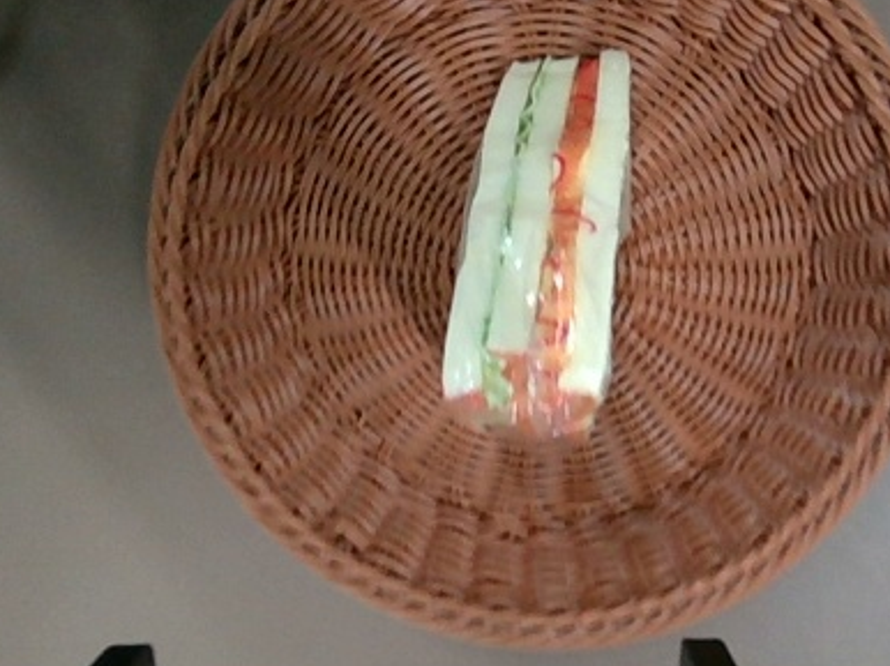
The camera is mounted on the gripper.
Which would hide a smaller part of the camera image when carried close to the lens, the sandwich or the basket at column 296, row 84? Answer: the sandwich
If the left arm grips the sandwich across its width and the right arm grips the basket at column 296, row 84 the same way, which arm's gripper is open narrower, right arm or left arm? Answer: left arm
